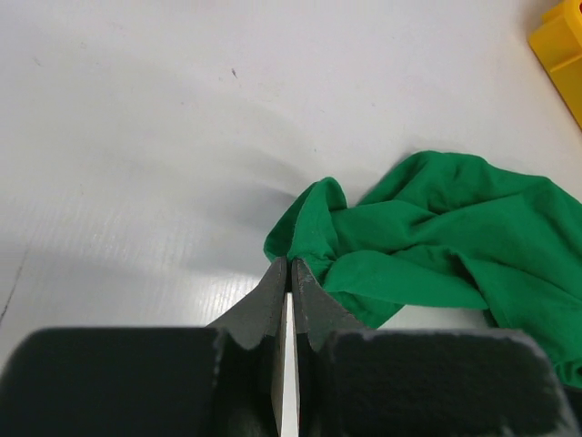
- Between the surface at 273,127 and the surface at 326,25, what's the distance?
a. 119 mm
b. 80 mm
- a. 119 mm
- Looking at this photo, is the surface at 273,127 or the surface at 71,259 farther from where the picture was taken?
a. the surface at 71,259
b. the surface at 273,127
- b. the surface at 273,127
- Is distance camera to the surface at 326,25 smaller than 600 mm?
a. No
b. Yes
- b. Yes
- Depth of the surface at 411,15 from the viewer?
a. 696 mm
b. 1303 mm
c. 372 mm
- c. 372 mm
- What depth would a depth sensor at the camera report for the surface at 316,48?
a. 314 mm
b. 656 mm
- a. 314 mm
